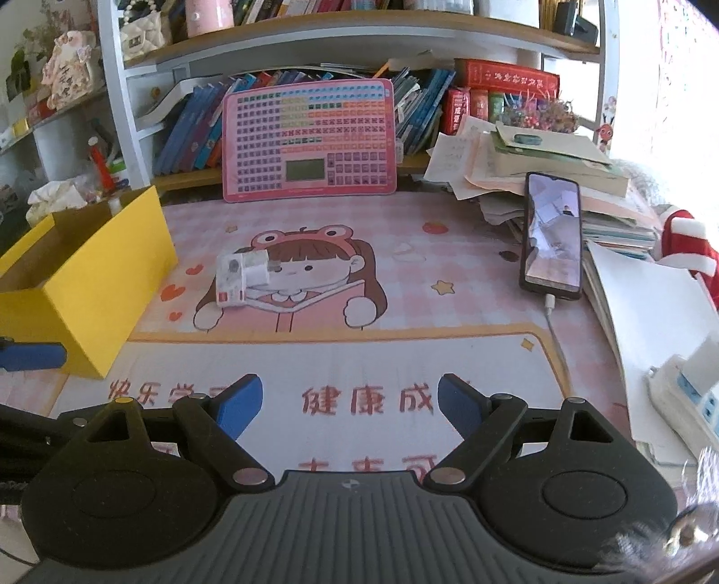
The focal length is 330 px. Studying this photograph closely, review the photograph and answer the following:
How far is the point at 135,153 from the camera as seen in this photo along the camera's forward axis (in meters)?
0.540

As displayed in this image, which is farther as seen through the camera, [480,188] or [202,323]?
[480,188]

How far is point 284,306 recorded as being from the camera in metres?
0.345

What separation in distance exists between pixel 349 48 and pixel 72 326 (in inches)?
29.34

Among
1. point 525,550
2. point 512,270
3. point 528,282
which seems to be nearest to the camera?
point 525,550

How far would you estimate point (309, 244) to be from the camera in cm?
43.8

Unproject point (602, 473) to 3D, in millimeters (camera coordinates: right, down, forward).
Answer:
(51, 35, 46)

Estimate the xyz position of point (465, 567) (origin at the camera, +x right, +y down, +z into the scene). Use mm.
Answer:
(17, 38, 34)

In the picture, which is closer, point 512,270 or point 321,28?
point 512,270

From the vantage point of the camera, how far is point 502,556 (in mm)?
35

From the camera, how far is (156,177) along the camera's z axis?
2.145 ft

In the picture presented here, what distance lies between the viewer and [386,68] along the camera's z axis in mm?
520

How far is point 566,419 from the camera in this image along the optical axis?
6.9 cm

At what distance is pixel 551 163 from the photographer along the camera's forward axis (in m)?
0.358

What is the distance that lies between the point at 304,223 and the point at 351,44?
47.9 cm

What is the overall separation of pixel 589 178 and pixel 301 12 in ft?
1.819

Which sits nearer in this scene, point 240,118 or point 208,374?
point 208,374

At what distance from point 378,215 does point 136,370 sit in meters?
0.387

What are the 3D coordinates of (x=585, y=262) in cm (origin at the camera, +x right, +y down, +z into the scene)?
(29.5, -4.6, 33.9)

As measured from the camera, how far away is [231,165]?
55.7cm

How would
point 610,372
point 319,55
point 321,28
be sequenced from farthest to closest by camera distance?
point 319,55, point 321,28, point 610,372

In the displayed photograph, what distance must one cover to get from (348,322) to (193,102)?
591 mm

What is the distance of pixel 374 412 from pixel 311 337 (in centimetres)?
9.9
